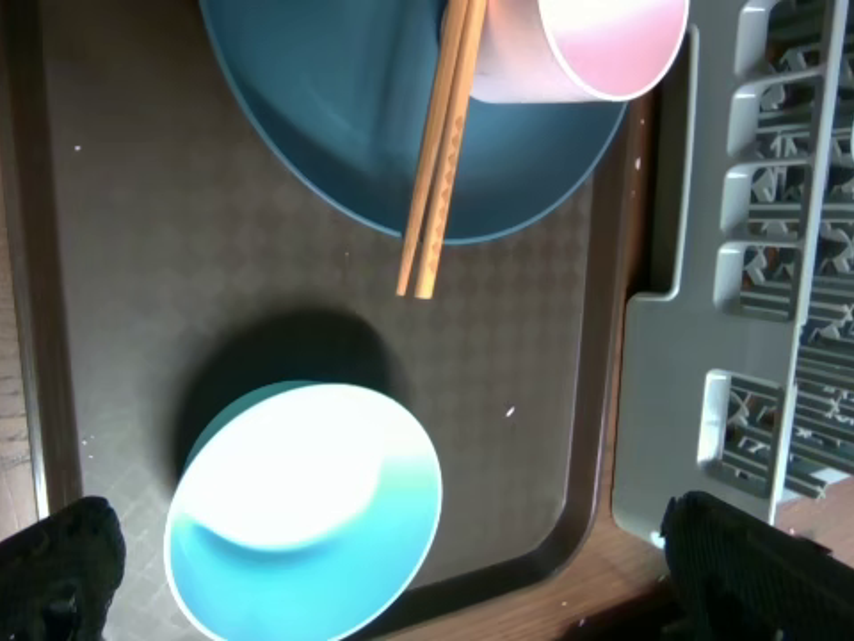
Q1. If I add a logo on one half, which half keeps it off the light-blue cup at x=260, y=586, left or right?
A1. Right.

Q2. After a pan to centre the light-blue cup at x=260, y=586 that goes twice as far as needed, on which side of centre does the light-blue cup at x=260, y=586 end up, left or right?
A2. Right.

